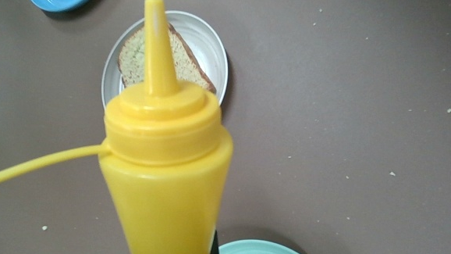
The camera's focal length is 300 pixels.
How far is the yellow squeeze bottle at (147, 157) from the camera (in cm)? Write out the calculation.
Physical span ≈ 3.8 cm
Opposite edges: (105, 148), (226, 174)
Span in the image = √((226 − 105)² + (174 − 148)²) = 124 px
Distance from the camera = focal length × physical span / span in the image = 300 × 3.8 / 124 = 9.2 cm
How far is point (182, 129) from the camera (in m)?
0.084
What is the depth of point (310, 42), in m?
0.381
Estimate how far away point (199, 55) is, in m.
0.424
